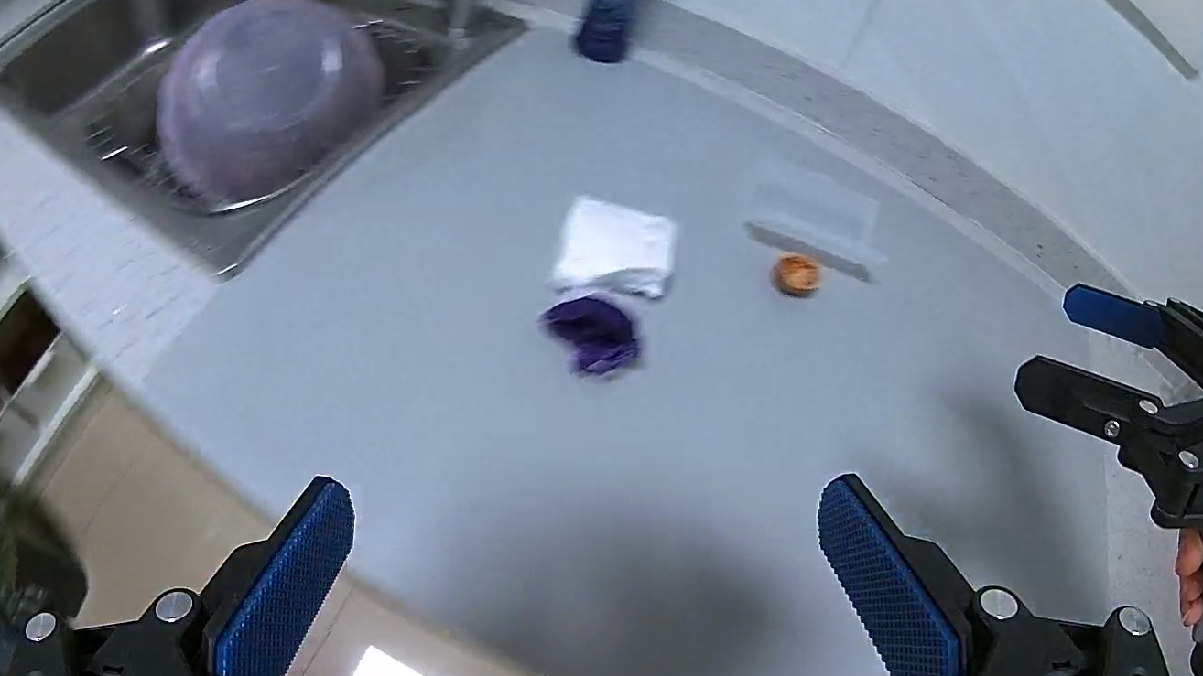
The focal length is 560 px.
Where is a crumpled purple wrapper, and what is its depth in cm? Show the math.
Location: (592, 333)
Edge pixels: (571, 300), (622, 369)
Apparent size = √((622 − 571)² + (369 − 300)²) = 86 px
Physical size ≈ 4.7 cm
Depth = focal length × physical size ÷ apparent size = 560 × 4.7 ÷ 86 = 30.6 cm
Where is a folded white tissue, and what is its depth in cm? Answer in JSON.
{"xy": [614, 247], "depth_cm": 33.0}
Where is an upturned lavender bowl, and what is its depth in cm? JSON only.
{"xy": [270, 101], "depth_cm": 35.5}
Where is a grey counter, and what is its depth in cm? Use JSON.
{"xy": [435, 348], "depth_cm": 30.0}
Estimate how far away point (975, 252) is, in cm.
47.5
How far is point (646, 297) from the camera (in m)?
0.350
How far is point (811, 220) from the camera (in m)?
0.430
